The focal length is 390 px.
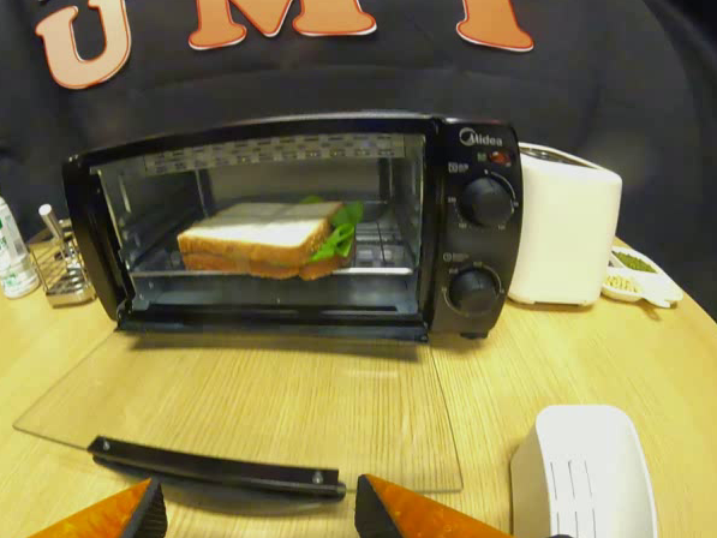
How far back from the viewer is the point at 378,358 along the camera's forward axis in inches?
11.63

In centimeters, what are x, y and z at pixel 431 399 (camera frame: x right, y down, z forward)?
(5.5, 10.1, 26.0)

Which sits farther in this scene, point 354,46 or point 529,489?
point 354,46

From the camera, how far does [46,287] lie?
35.7 centimetres

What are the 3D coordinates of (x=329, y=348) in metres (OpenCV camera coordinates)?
(-0.022, 0.071, 0.303)

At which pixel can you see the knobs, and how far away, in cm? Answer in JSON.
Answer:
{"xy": [485, 203], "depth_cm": 24.6}

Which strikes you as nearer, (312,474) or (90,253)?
(312,474)

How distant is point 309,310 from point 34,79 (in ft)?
2.964

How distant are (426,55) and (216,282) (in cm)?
58.1

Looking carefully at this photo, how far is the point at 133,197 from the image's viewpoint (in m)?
0.290

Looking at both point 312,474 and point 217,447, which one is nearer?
point 312,474

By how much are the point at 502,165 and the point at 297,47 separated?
1.768 feet

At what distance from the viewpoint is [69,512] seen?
5.91 inches

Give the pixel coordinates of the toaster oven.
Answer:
[302,226]

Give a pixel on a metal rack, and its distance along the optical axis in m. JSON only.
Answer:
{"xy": [64, 268], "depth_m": 0.361}

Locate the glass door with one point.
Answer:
(254, 406)

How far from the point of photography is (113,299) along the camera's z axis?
28.4 centimetres

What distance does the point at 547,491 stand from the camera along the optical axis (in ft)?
0.472

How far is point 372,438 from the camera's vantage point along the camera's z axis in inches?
9.06

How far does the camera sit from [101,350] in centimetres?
29.5

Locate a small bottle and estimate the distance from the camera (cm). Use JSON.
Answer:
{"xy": [3, 240], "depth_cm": 35.0}

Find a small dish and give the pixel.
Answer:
(645, 276)

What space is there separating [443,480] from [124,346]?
293mm
